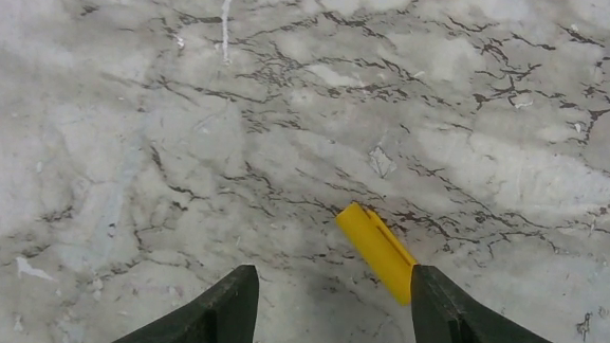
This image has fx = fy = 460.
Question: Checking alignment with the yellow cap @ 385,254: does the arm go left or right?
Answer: right

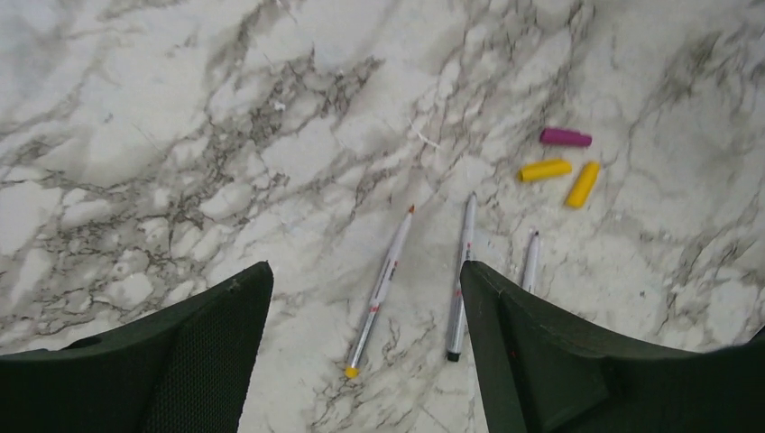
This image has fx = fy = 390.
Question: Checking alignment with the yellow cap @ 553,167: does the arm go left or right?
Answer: right

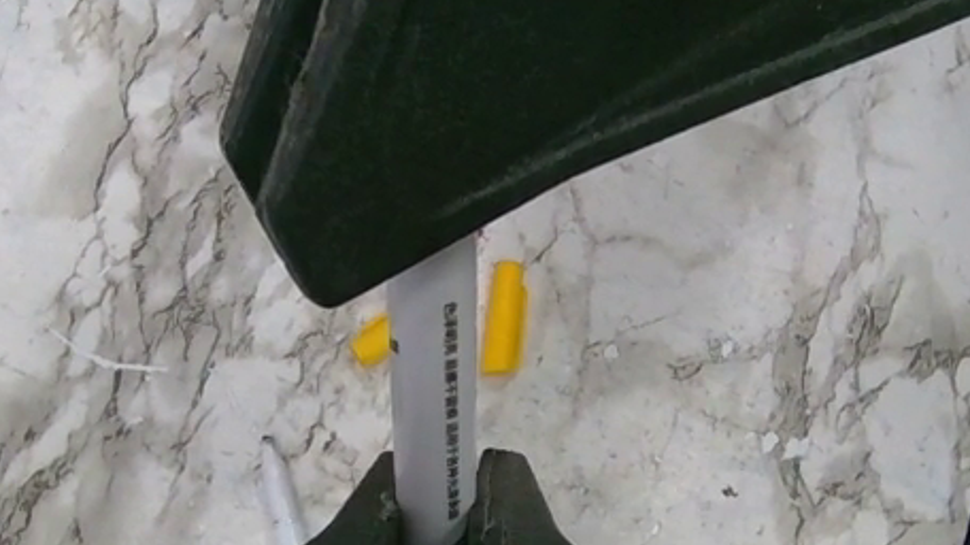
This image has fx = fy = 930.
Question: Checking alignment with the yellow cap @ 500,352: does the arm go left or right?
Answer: right

